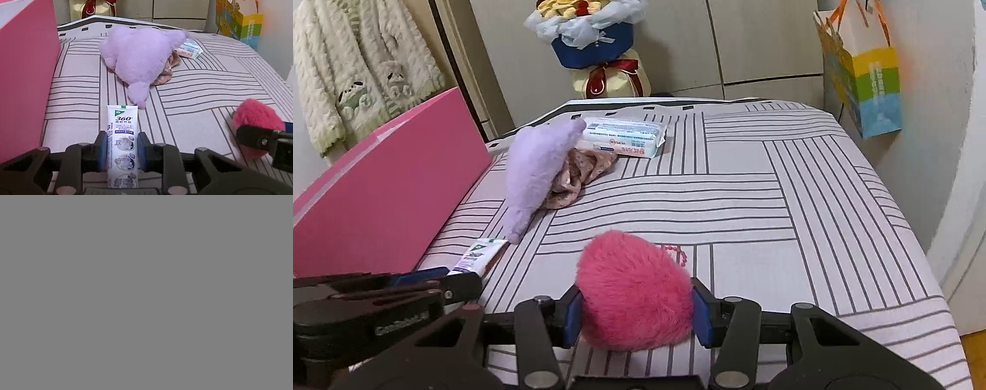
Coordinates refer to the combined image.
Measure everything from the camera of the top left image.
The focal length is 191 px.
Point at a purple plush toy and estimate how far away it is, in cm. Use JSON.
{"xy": [141, 57], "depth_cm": 20.7}
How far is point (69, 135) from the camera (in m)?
0.176
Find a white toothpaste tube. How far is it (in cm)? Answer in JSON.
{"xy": [123, 120], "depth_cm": 14.8}
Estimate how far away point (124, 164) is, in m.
0.127
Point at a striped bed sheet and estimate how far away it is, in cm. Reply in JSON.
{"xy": [207, 92], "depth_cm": 22.5}
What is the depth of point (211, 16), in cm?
94.4
